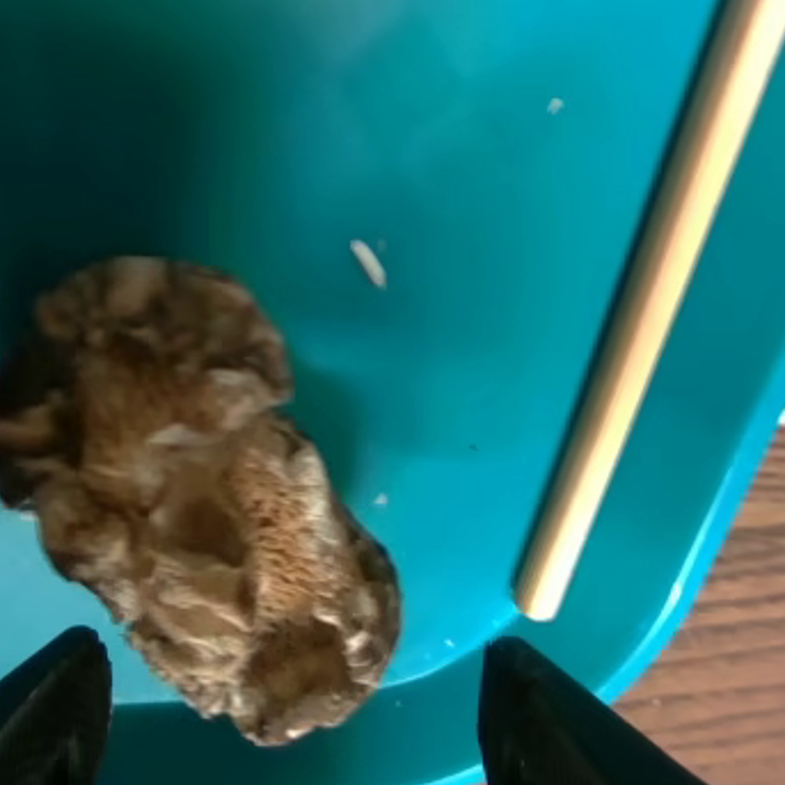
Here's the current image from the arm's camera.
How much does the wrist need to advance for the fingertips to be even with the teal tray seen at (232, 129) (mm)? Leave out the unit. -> 23
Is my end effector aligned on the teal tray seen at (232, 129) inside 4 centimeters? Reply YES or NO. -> NO.
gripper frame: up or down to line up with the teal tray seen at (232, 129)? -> up
